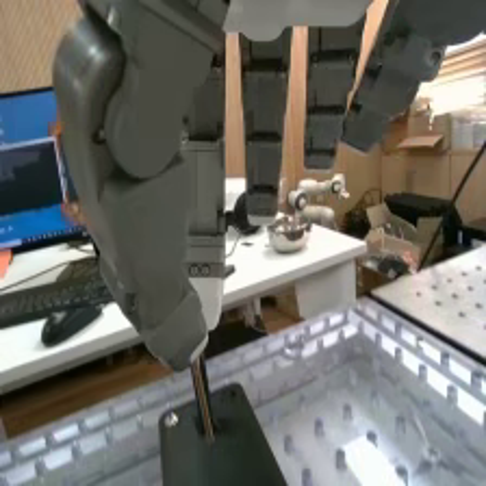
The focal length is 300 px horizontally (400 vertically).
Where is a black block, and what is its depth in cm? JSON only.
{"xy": [239, 450], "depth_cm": 19.5}
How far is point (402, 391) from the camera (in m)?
0.227
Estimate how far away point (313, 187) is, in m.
2.618
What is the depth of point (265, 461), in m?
0.185
